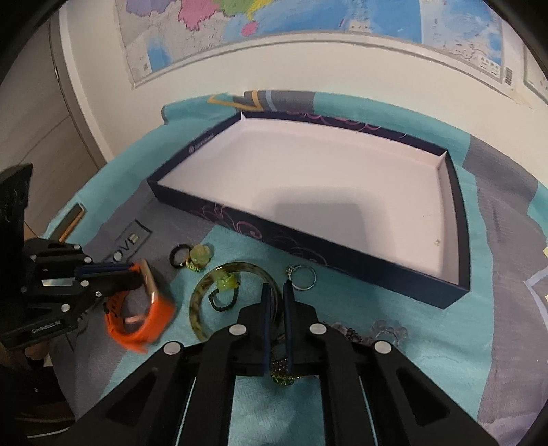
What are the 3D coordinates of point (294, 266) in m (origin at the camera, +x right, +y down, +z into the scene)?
(0.013, 0.020, 0.143)

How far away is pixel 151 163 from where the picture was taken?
289mm

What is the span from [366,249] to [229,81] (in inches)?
16.11

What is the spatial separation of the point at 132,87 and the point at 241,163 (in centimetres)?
66.0

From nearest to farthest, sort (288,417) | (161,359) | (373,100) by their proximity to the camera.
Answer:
(161,359) → (288,417) → (373,100)

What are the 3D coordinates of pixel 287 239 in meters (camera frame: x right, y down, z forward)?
(0.008, 0.002, 0.138)

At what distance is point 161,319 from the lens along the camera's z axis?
0.115 m

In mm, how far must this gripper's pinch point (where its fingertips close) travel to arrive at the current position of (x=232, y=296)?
31

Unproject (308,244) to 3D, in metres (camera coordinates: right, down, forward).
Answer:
(0.021, 0.004, 0.129)

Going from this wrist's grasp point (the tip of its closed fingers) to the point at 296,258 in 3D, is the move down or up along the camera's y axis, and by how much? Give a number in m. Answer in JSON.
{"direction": "up", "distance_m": 0.021}

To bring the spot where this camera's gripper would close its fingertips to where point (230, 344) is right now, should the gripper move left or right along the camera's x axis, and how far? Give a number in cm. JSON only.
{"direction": "left", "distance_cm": 1.7}

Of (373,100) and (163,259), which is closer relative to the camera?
(163,259)

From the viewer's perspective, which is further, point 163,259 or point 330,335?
point 163,259

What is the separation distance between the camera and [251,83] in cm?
32.1

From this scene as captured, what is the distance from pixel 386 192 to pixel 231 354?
183 mm

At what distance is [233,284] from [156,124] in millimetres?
689

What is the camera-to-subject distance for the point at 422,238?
14.1 centimetres

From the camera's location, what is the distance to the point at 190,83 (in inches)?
14.71

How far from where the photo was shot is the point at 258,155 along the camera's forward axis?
9.39 inches

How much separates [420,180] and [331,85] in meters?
0.208

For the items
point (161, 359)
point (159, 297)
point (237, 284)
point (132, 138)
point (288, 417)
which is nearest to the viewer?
point (161, 359)

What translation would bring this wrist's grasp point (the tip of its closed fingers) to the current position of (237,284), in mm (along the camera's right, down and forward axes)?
(-26, -5, 8)

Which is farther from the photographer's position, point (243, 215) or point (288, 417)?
point (243, 215)

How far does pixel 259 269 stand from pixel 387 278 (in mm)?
83

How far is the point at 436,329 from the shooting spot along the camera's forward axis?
3.84 inches

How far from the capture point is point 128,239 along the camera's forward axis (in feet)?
0.606

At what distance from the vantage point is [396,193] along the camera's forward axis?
0.571 ft
